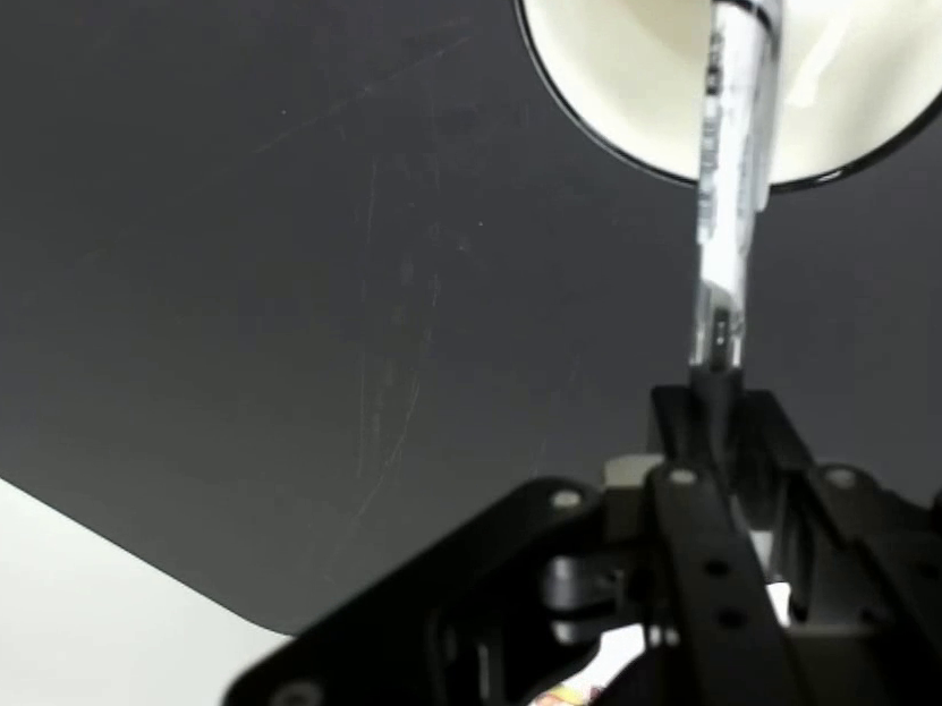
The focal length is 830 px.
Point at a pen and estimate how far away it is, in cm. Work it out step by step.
Location: (730, 151)
Edge pixels: (700, 150), (772, 155)
Size in pixels = √((772 - 700)² + (155 - 150)²) = 72 px
Physical size ≈ 1.3 cm
Distance = focal length · physical size / size in pixels = 830 · 1.3 / 72 = 15.0 cm
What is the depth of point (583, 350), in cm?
39.9
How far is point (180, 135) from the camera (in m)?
0.35
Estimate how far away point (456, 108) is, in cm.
31.0
